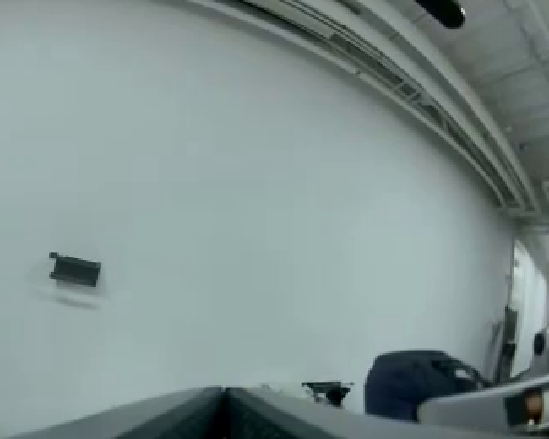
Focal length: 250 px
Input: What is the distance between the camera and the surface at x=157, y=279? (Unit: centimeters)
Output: Somewhere near 87.5 centimeters.
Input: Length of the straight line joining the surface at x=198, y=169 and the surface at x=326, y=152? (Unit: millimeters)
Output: Straight line: 700 millimeters.
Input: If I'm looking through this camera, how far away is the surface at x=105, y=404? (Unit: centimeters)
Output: 68.5 centimeters or so.
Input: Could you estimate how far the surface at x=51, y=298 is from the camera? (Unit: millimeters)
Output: It's about 671 millimeters away.
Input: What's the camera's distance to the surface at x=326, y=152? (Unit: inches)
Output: That's 54.1 inches.
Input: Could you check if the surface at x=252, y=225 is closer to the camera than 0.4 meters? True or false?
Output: false
